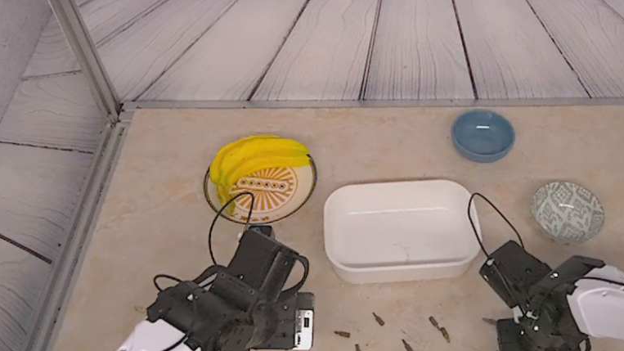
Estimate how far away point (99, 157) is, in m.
1.215
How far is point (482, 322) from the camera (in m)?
0.935
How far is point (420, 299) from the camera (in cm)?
96.3
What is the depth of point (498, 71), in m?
1.217
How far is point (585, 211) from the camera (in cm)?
103.3
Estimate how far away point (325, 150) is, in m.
1.164
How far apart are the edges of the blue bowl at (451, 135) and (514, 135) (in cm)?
11.7
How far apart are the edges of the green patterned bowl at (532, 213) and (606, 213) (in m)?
0.117
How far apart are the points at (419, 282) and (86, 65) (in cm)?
73.8
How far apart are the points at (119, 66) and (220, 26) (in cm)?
22.9
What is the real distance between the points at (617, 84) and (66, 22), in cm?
104.8
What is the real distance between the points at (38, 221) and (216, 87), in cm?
40.8
